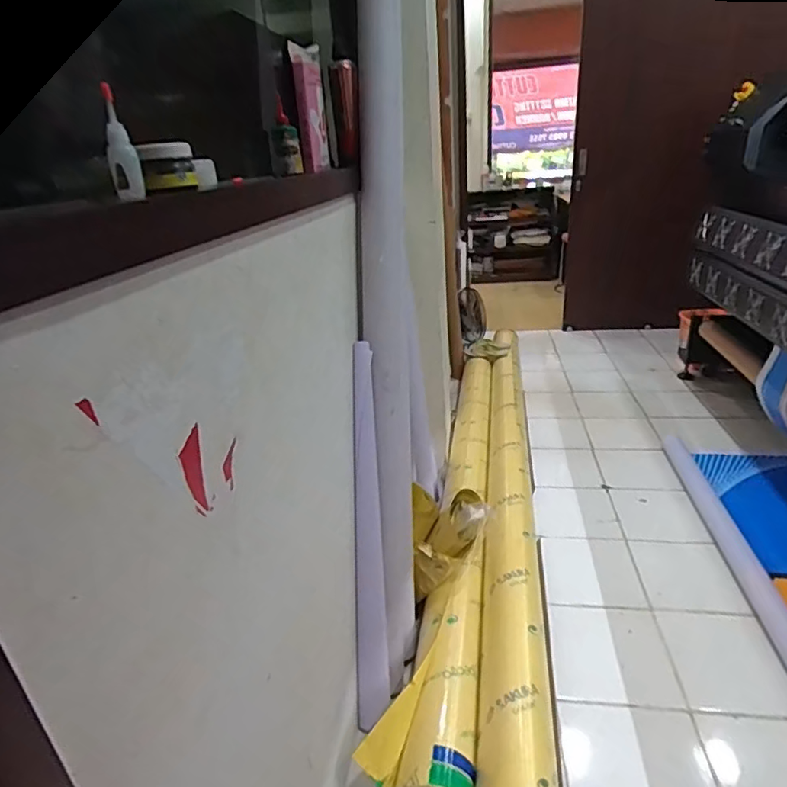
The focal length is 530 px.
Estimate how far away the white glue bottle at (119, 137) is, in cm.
49.5
